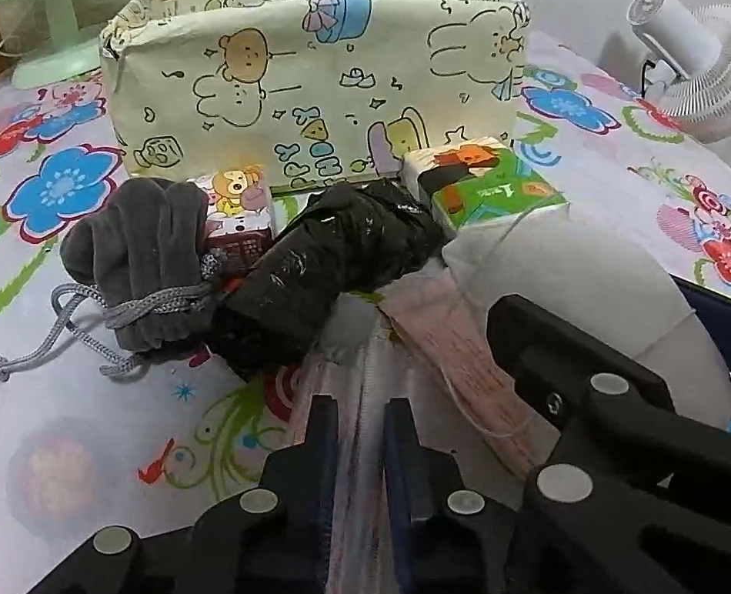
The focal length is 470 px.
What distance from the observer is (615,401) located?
0.068 m

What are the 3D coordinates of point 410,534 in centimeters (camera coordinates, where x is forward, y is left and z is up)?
(7.2, -0.8, -4.0)

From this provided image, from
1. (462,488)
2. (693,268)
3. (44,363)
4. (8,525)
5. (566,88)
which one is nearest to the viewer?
(462,488)

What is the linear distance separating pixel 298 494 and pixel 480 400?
83 mm

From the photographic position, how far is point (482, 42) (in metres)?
0.188

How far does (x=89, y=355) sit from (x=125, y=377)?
0.83 inches

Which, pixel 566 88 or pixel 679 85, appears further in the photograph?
pixel 679 85

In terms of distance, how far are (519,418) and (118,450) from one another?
0.435 feet

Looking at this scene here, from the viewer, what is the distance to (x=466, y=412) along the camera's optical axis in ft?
0.488

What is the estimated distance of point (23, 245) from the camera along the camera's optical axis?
205 millimetres

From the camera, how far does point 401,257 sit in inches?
6.95

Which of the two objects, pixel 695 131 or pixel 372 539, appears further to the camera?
pixel 695 131

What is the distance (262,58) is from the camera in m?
0.172

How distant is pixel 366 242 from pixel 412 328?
35mm

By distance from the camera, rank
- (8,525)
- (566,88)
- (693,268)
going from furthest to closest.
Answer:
1. (566,88)
2. (693,268)
3. (8,525)

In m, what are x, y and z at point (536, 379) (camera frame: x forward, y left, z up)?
(0.087, -0.033, -0.016)

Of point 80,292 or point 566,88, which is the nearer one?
point 80,292

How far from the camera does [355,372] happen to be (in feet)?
0.515

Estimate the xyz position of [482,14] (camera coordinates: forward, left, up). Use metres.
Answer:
(0.178, -0.052, 0.124)

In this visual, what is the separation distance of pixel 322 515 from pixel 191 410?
0.291ft

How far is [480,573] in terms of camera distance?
0.063m

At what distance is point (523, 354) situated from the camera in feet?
0.312

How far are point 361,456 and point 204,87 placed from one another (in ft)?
0.499
